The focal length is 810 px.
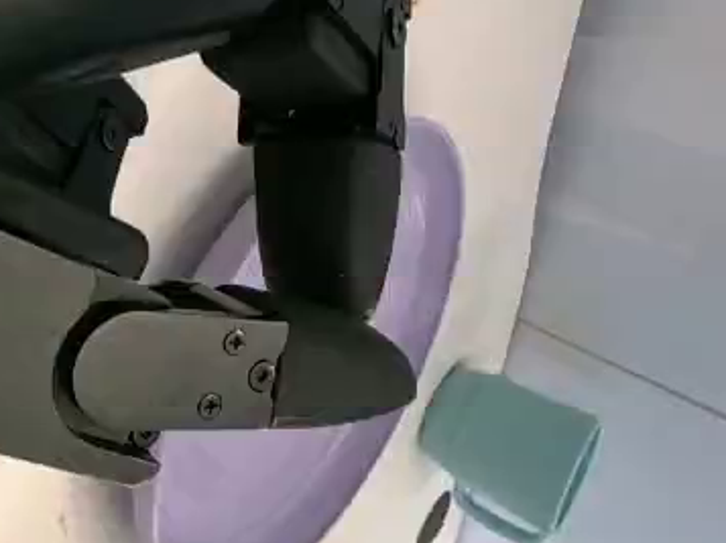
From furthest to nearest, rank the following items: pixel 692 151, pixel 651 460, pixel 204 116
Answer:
1. pixel 651 460
2. pixel 692 151
3. pixel 204 116

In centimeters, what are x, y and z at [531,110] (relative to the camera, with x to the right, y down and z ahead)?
(10.1, -9.8, 48.9)

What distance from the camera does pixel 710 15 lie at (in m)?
0.476

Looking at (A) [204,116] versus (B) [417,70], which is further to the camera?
(B) [417,70]

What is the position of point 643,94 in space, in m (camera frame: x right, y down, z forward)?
(0.176, -0.113, 0.515)

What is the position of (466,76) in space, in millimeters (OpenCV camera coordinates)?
(49, -95, 387)

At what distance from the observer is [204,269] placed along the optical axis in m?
0.251

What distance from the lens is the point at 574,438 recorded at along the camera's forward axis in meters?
0.492

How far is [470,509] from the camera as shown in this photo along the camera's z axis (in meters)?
0.560

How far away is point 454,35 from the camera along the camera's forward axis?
0.359 m

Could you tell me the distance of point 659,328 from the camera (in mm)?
572

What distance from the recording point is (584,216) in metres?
0.571

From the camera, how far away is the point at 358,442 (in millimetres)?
388

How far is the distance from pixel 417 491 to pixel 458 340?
0.125 metres

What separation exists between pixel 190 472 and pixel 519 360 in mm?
400

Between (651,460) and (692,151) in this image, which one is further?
(651,460)

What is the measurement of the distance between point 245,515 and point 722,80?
37.0 centimetres

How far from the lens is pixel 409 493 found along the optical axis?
57.2cm

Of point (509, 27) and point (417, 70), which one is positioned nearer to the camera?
point (417, 70)

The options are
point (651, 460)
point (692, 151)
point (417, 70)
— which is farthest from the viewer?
point (651, 460)

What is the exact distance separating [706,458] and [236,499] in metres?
0.385

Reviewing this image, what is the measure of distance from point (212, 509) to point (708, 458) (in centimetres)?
40.0

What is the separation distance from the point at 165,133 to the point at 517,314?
1.502ft
